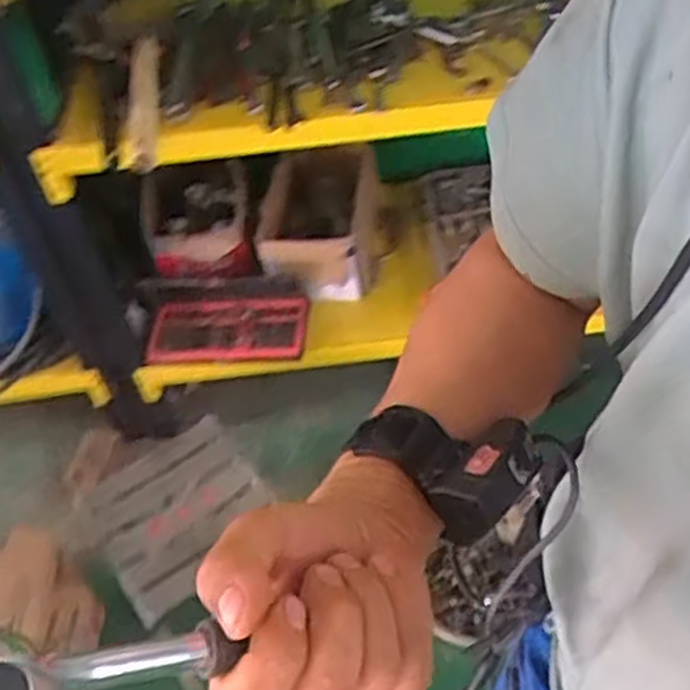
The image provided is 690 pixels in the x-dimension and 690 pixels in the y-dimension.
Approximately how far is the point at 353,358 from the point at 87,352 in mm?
536

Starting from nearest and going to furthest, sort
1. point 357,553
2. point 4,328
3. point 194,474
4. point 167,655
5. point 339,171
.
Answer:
point 167,655 < point 357,553 < point 194,474 < point 4,328 < point 339,171

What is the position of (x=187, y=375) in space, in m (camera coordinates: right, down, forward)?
(-0.313, 0.061, 1.679)

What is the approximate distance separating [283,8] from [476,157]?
607 millimetres

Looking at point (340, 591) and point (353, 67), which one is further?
point (353, 67)

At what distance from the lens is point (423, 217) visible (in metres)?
1.790

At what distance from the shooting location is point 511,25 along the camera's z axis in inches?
52.38

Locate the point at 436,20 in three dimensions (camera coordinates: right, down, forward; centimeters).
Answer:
(15.3, -54.4, 135.9)

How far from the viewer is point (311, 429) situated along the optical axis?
5.968 feet

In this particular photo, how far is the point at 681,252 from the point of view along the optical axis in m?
0.310

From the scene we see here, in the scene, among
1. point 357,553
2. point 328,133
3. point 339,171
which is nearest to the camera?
point 357,553

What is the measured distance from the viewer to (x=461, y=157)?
6.120ft

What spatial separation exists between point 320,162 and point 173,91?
460 mm

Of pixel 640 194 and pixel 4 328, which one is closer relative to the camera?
pixel 640 194

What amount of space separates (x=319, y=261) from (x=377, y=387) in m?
0.395

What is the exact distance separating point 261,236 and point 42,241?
1.298 ft

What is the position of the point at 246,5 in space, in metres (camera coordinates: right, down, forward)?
(-0.174, -0.601, 1.457)

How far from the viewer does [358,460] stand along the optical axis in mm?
426

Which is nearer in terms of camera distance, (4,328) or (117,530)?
(117,530)

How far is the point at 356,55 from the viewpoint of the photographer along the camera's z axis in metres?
1.311

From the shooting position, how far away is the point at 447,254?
67.66 inches

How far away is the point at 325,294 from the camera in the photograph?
65.66 inches

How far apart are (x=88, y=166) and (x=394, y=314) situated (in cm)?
66.0
